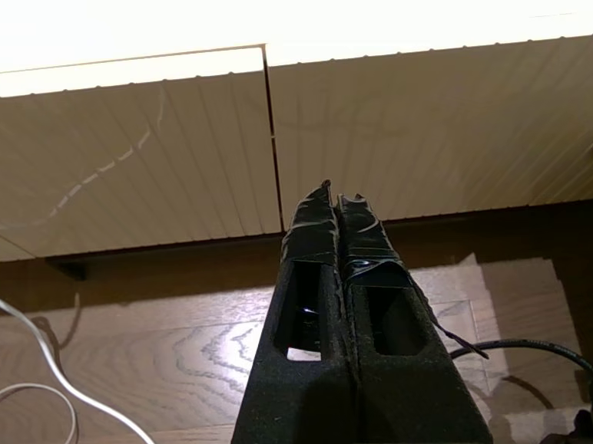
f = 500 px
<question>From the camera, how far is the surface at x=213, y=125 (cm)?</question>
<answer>40.6 cm.</answer>
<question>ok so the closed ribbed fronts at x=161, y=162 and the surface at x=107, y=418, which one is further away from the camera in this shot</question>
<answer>The surface at x=107, y=418.</answer>
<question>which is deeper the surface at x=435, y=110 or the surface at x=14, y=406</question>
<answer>The surface at x=14, y=406.</answer>
